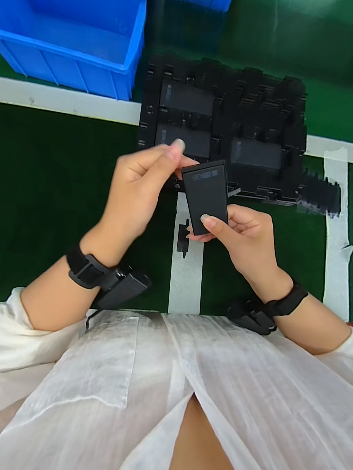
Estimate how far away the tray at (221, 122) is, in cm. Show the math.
Opposite edges: (141, 110), (306, 144)
Actual size ≈ 28.6 cm
Size in the image = √((306 − 141)² + (144 − 110)²) = 168 px
Focal length ≈ 180 px
Distance from the camera = focal length × actual size ÷ size in the image = 180 × 28.6 ÷ 168 = 30.6 cm
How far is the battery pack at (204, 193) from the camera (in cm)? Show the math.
Opposite edges: (196, 164), (208, 233)
Actual size ≈ 8.0 cm
Size in the image = √((208 − 196)² + (233 − 164)²) = 70 px
Distance from the camera = focal length × actual size ÷ size in the image = 180 × 8.0 ÷ 70 = 20.6 cm
